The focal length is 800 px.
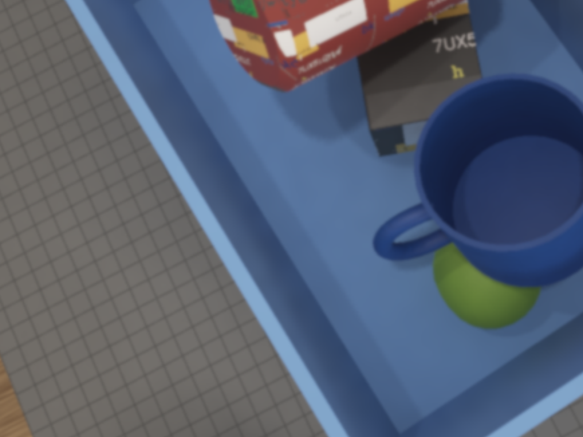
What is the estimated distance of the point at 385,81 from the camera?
18.18 inches

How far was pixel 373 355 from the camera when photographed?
553mm

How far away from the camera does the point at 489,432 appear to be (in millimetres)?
382

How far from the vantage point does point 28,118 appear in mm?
611

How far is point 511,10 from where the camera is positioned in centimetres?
55.4

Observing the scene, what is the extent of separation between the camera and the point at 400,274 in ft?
1.819
